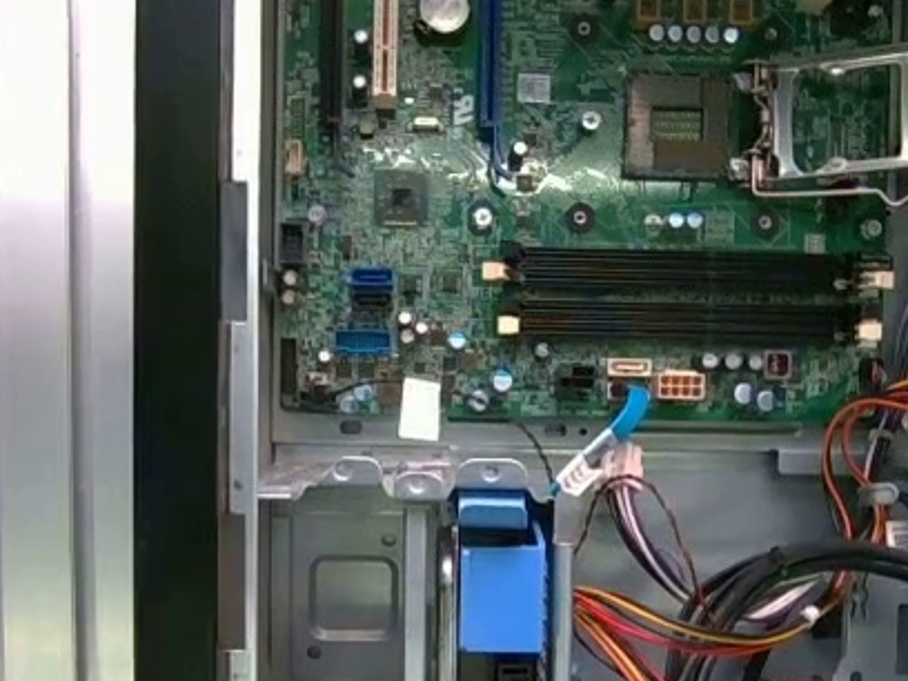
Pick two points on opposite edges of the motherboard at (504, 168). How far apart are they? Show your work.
Physical span: about 22.1 cm
Edges: (277, 168), (849, 168)
Apparent span = 849 - 277 = 572 px
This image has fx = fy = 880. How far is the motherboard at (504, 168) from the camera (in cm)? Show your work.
Depth = focal length * physical span / apparent span = 880 * 22.1 / 572 = 34.0 cm
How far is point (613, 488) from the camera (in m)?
0.35
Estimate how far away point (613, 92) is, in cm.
34.9
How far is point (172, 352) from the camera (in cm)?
19.7
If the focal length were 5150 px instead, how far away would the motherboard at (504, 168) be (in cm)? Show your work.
Depth = focal length * physical span / apparent span = 5150 * 22.1 / 572 = 199.0 cm
